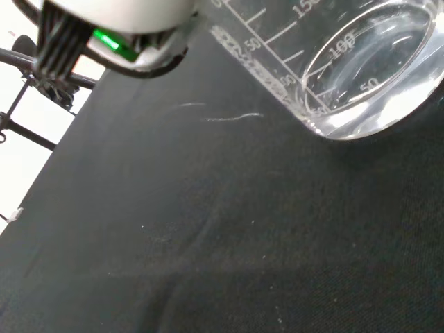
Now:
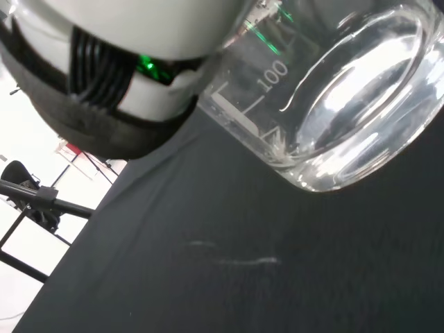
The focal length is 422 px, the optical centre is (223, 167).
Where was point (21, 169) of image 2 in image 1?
[30, 44]
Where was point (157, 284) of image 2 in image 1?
[150, 143]
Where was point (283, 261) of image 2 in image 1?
[265, 115]
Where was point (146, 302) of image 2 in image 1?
[138, 160]
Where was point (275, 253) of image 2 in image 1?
[259, 111]
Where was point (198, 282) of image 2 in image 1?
[185, 140]
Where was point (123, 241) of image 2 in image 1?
[122, 107]
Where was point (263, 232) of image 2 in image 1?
[251, 89]
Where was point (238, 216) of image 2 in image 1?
[228, 76]
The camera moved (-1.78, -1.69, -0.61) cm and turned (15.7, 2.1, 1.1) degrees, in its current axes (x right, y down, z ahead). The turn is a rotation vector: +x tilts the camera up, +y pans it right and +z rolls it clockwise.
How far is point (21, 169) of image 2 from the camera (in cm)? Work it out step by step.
Match in image 1: (30, 44)
Lens distortion: small
Corrected for the turn = (30, 44) rotated by (-15.7, -2.1, -1.1) degrees = (18, 166)
Parallax in x = 18 - 21 = -3 px, too small to triangulate
Depth by eye ~ 293.3 cm
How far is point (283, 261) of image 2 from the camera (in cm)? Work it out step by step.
Match in image 1: (265, 115)
Lens distortion: small
Corrected for the turn = (265, 115) rotated by (-15.7, -2.1, -1.1) degrees = (250, 231)
Parallax in x = 250 - 283 = -33 px
Pixels from centre = 250 - 223 = 27 px
Depth = (focal length * move right - pixels from centre * move ahead) / parallax = (422 * (-1.78) - 27 * (-0.61)) / (-33) = (-751.16 - (-16.47)) / (-33) = -734.69 / (-33) = 22.3 cm
